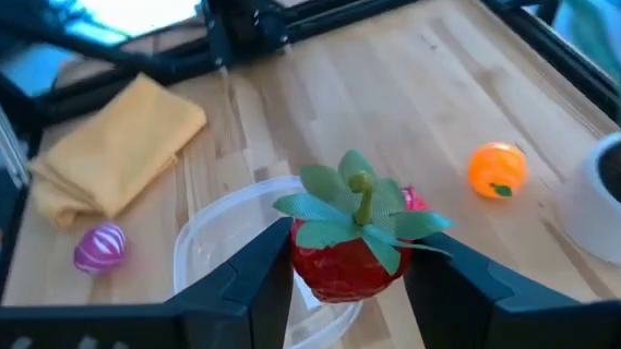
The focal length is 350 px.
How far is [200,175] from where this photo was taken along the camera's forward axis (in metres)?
0.459

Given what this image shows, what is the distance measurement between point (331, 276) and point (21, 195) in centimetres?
57.9

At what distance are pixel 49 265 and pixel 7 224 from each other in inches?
4.40

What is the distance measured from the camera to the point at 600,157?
0.298 meters

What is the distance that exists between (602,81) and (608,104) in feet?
0.103

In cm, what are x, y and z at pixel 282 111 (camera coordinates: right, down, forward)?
(-4.0, -8.8, 49.8)

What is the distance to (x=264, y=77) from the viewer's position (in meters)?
0.545

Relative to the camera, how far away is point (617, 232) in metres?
0.279

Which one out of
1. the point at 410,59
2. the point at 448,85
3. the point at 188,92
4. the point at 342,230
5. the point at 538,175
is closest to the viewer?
the point at 342,230

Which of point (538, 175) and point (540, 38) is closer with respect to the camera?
point (538, 175)

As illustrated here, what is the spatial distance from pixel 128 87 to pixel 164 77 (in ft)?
0.195

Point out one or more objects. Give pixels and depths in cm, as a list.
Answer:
- red strawberry (346, 260): 8.7 cm

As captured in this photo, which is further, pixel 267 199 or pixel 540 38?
pixel 540 38

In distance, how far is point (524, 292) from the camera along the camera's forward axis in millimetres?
60

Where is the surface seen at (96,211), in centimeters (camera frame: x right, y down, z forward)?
(-26.2, 4.5, 43.4)

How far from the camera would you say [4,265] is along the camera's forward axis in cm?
43.4

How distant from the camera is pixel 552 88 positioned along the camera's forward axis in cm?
43.3

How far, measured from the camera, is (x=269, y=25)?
1.792 ft
